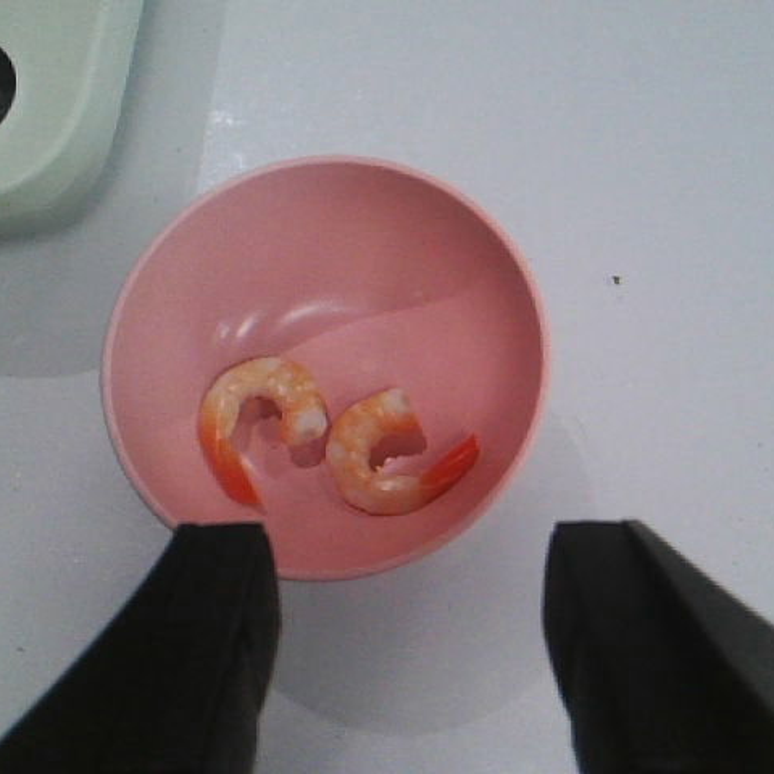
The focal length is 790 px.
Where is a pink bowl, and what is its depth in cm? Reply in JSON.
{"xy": [358, 270], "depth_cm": 28.4}
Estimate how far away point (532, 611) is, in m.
0.262
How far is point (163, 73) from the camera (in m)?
0.340
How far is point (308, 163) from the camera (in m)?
0.252
